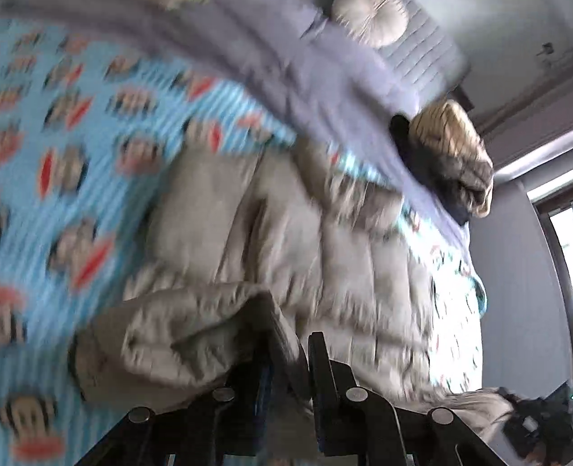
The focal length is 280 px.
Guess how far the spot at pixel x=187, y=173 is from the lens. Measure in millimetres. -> About 317 millimetres.
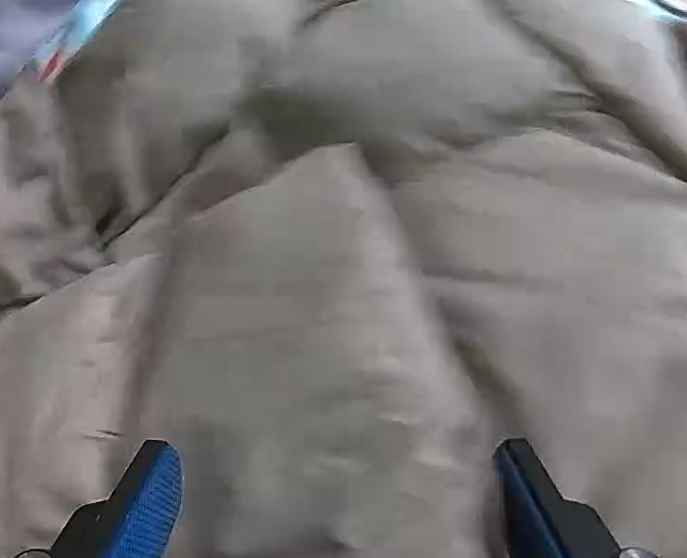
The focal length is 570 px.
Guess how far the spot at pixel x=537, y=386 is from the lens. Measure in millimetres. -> About 139 millimetres.
